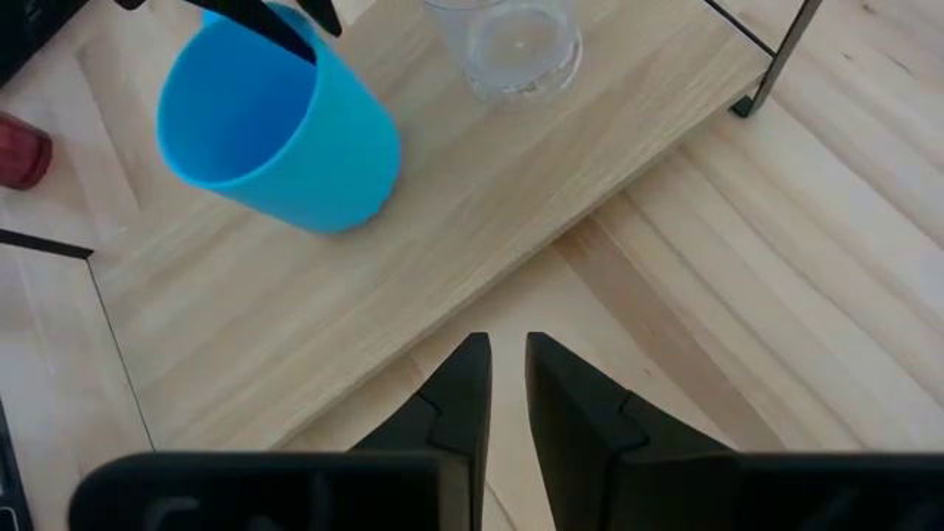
Which side of the photo, top or bottom, should a crop start from so that the blue mug at (267, 98) disappears before the plank at (263, 311)?
Top
If the goal is to get the blue mug at (267, 98) nearer the photo's vertical midline, should I tap its left or right side?
Left
If the camera were focused on the red cup at (24, 140), would switching to the plank at (263, 311) mean focusing nearer?
Yes
To swap the places of the plank at (263, 311) and the red cup at (24, 140), which way in the image must the plank at (263, 311) move, left or right?
Left
To look directly at the plank at (263, 311), should a person facing the camera head-on turn right or left?
Right
A person faces the camera. To push the red cup at (24, 140) toward the blue mug at (267, 98), which way should they slide it, their left or right?
Left
